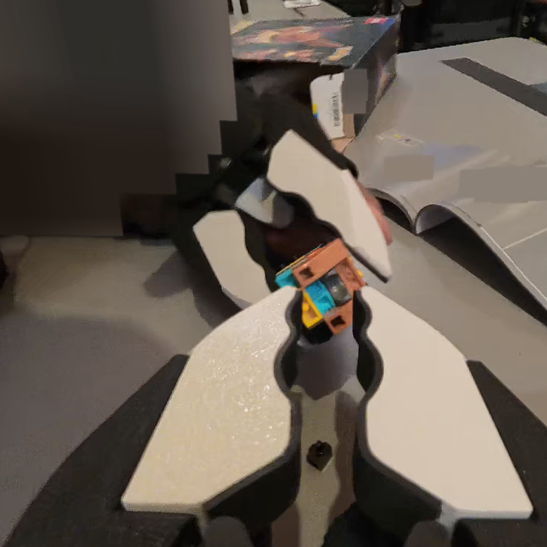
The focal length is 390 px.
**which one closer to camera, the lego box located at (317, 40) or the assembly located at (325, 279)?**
the assembly

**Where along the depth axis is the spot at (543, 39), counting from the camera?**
356.5 centimeters

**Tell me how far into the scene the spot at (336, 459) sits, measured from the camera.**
17.8 centimeters

